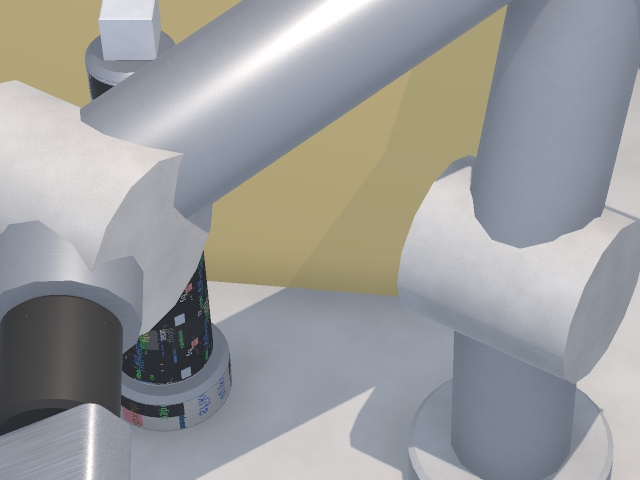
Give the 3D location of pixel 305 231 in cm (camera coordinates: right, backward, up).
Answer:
(-1.0, -129.5, 0.6)

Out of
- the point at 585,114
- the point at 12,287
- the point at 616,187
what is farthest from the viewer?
the point at 616,187

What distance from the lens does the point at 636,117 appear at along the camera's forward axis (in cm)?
145.9

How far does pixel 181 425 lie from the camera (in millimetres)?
1235

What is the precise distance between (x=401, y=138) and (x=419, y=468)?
0.217m

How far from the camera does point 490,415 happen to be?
43.98 inches

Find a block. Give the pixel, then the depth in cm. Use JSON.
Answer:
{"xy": [129, 29], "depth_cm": 104.5}

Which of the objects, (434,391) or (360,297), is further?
(360,297)

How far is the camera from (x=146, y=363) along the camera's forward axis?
1.206m

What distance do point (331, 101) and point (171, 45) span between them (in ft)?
0.599

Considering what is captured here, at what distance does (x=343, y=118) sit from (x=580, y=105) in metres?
0.262

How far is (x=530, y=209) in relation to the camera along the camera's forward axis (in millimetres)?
1018

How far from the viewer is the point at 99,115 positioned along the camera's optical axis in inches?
35.87

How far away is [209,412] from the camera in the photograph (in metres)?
1.241

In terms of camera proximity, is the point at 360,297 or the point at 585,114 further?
the point at 360,297

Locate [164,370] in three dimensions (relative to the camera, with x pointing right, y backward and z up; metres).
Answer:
(-0.101, -1.210, -0.085)

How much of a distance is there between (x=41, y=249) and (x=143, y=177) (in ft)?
0.192

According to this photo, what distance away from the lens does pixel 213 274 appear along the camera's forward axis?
1.338 metres
